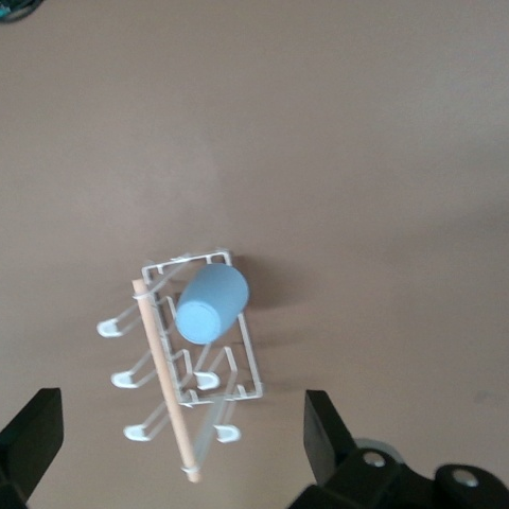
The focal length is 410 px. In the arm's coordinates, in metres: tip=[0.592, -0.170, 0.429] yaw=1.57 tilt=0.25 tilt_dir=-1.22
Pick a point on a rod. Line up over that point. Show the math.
Rod: pixel (165, 372)
Spot straight below the gripper: (273, 251)
Gap right in the picture ≈ -0.104 m
Gap up in the picture ≈ -0.114 m
Picture right, in the arm's axes = (cos(yaw), sin(yaw)) = (cos(1.57), sin(1.57)) = (0.001, 1.000)
Picture up, in the arm's axes = (-sin(yaw), cos(yaw)) = (-1.000, 0.001)
Move = gap right * picture right + gap up * picture up = -0.104 * (0.001, 1.000) + (-0.114) * (-1.000, 0.001) = (0.114, -0.104) m
Goal = tip + move = (0.592, -0.170) + (0.114, -0.104) = (0.706, -0.274) m
Distance to move = sqrt(0.114^2 + (-0.104)^2) = 0.154 m
Lined up before moving (within 0.02 m)? 0.154 >= 0.02, so no
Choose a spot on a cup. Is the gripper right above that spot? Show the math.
Cup: pixel (212, 301)
Spot straight below the gripper: (273, 251)
Gap right in the picture ≈ -0.053 m
Gap up in the picture ≈ -0.034 m
Picture right, in the arm's axes = (cos(yaw), sin(yaw)) = (cos(1.57), sin(1.57)) = (0.001, 1.000)
Picture up, in the arm's axes = (-sin(yaw), cos(yaw)) = (-1.000, 0.001)
Move = gap right * picture right + gap up * picture up = -0.053 * (0.001, 1.000) + (-0.034) * (-1.000, 0.001) = (0.034, -0.053) m
Goal = tip + move = (0.592, -0.170) + (0.034, -0.053) = (0.626, -0.223) m
Distance to move = sqrt(0.034^2 + (-0.053)^2) = 0.063 m
Lined up (within 0.02 m)? 0.063 >= 0.02, so no
